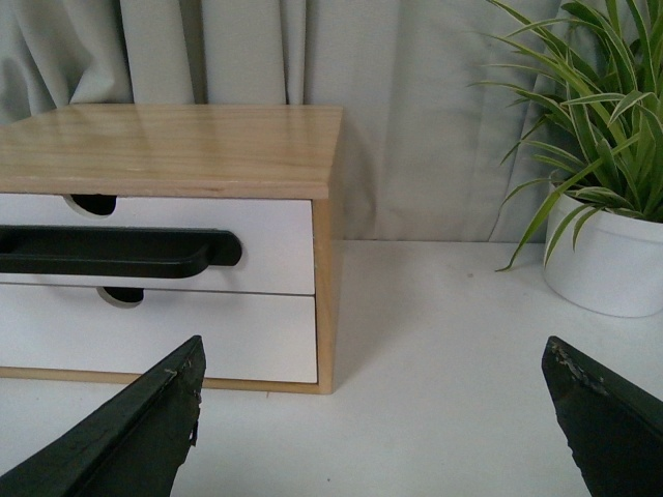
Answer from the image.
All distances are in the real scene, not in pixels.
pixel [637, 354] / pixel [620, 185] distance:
0.183 m
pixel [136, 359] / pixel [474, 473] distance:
0.305 m
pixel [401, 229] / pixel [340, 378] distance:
0.293 m
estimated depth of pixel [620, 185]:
0.451 m
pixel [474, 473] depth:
0.320 m
